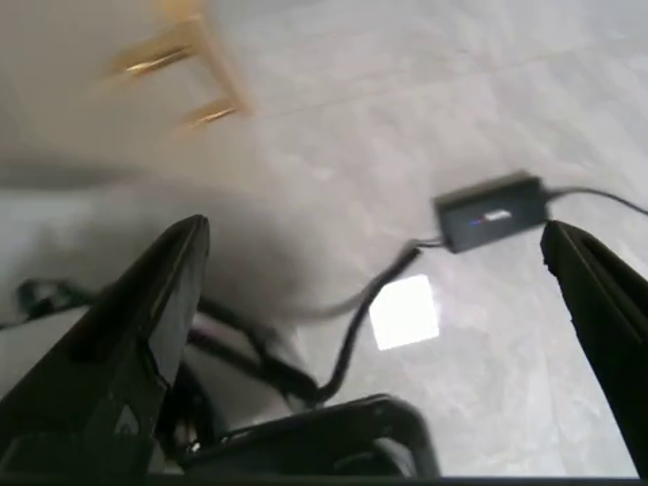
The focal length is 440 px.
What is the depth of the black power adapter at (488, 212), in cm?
88.8
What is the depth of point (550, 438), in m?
1.012
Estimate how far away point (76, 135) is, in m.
0.771
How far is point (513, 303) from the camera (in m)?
0.942
